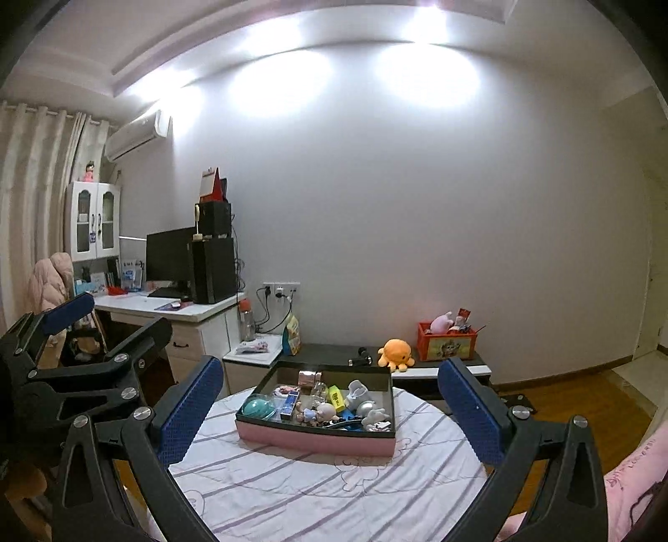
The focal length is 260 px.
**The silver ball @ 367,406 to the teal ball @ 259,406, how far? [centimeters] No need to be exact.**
About 20 cm

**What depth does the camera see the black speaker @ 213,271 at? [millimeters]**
About 1328 mm

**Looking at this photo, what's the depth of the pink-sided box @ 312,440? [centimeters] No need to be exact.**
About 37 cm

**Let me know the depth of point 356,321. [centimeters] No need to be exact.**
About 154 cm

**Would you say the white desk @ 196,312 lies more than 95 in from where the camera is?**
Nope

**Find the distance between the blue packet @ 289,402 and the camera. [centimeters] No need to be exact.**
About 45 cm

